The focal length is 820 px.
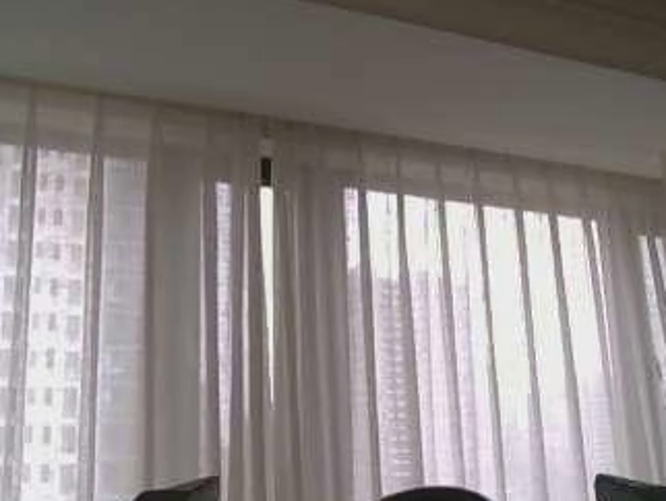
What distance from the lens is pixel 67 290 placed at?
2.432 metres

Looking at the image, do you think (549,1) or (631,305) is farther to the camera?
(631,305)

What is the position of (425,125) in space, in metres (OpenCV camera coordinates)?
(0.305, -0.411, 2.713)

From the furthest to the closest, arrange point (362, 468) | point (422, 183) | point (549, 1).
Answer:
point (422, 183) → point (362, 468) → point (549, 1)

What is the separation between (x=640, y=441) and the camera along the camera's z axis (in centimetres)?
309.5

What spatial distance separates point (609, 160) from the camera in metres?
3.014

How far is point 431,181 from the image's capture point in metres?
3.070

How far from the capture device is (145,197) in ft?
8.552

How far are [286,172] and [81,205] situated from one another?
0.700 m

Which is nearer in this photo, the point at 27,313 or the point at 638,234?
the point at 27,313

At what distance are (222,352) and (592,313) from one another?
4.919ft

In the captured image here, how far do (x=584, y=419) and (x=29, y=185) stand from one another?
6.873ft

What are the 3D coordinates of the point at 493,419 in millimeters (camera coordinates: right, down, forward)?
(574, 603, 2868)

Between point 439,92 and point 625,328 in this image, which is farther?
point 625,328

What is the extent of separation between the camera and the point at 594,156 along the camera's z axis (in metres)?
2.968

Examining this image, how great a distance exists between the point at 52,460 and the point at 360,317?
108.5 cm

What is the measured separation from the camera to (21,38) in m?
2.172

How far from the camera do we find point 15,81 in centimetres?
253.0

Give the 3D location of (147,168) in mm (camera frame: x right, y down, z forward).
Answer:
(-586, -257, 2637)

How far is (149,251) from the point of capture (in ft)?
8.388

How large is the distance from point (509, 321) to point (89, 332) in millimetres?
1498

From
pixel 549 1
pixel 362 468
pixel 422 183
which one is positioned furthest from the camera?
pixel 422 183

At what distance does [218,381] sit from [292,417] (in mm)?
266
